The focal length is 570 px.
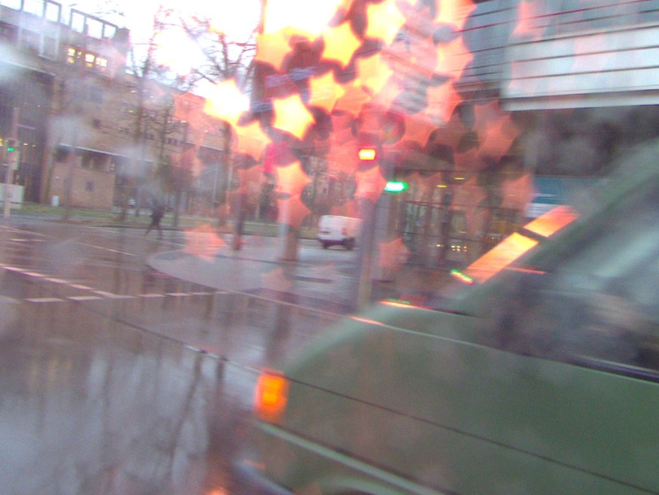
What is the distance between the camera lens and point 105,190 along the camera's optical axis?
6471 cm

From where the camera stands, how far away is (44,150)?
5965cm

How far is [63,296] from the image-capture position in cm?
928

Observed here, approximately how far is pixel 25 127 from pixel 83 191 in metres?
40.1

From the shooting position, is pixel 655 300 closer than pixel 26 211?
Yes

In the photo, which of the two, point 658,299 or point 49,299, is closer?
point 658,299

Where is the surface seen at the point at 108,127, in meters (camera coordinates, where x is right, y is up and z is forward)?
(-24.72, 12.91, 64.17)

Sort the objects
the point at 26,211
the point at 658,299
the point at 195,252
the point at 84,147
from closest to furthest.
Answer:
the point at 658,299 < the point at 195,252 < the point at 26,211 < the point at 84,147

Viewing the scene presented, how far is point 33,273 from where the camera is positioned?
11.6 metres

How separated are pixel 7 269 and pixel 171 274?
159 inches

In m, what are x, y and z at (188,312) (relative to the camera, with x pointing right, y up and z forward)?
(-2.29, -1.00, 9.29)

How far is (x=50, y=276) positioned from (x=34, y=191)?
2126 inches

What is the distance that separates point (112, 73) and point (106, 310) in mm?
24281

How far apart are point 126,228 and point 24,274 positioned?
18.2 metres

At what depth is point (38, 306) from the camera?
26.7ft

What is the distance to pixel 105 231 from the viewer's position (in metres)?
26.0

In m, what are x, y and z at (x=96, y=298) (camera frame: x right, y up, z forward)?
(-3.83, -0.80, 9.51)

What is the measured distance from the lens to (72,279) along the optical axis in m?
11.2

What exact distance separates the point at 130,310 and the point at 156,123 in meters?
44.6

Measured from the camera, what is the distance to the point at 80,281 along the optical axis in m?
11.0

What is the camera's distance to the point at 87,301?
899 cm

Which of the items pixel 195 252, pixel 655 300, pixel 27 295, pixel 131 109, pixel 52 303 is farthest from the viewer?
pixel 131 109

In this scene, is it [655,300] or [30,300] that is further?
[30,300]
